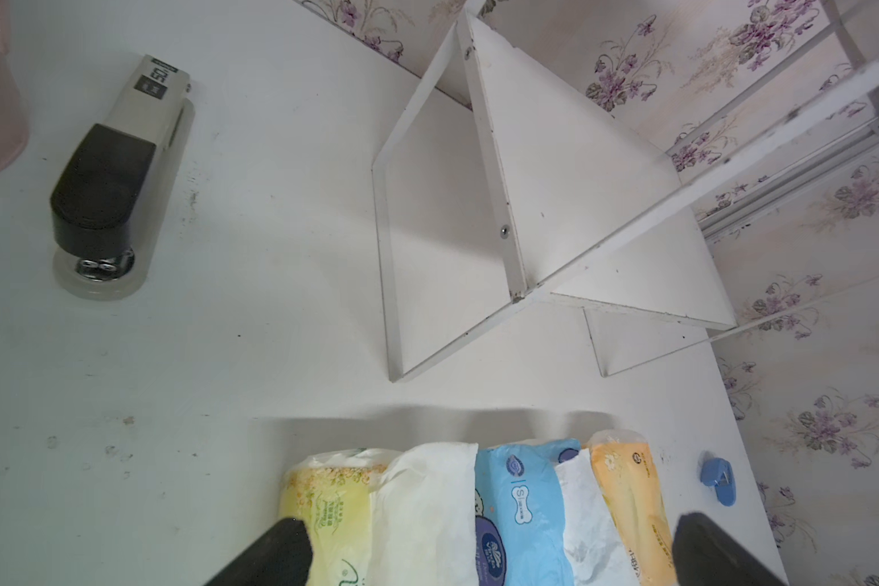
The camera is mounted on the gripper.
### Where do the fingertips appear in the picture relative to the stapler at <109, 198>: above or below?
In the picture, the fingertips are below the stapler at <109, 198>.

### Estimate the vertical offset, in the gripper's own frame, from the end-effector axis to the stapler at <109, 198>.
Move 5.1 cm up.

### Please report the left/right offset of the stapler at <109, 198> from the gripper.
Just about 19.0 cm left.

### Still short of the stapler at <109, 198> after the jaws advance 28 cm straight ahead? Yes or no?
no

